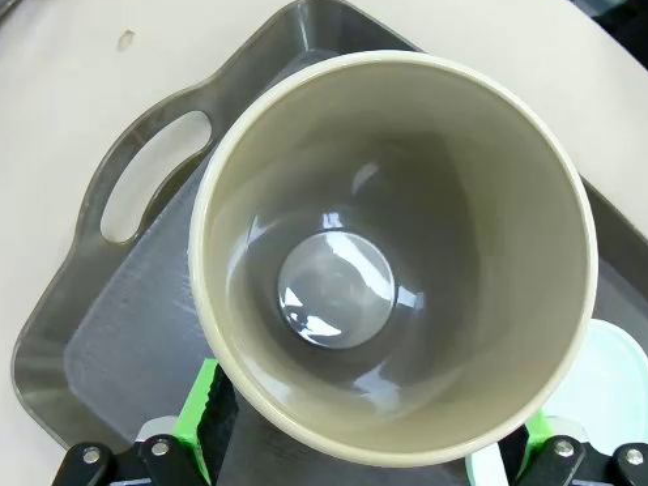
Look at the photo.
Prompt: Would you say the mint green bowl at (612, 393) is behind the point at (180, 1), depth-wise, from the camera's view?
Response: no

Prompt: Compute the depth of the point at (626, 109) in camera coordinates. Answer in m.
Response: 0.288m.

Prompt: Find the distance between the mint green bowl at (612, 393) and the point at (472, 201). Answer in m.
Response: approx 0.179m

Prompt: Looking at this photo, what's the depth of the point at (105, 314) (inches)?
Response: The camera is 9.5in from the point at (105, 314).

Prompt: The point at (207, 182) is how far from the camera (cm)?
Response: I'd estimate 9.0cm.

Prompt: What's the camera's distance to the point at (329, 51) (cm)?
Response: Close to 27.4cm.

